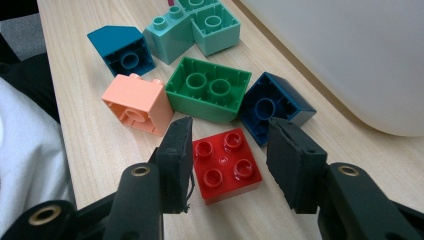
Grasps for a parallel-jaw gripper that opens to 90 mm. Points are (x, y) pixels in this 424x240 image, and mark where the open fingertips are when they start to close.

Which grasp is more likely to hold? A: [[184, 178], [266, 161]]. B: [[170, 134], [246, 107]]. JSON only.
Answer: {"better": "A", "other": "misses"}

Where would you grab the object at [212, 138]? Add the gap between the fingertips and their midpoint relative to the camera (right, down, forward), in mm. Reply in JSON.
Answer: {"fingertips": [[179, 181], [267, 155]], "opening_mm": 54, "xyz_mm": [8, 28, 127]}

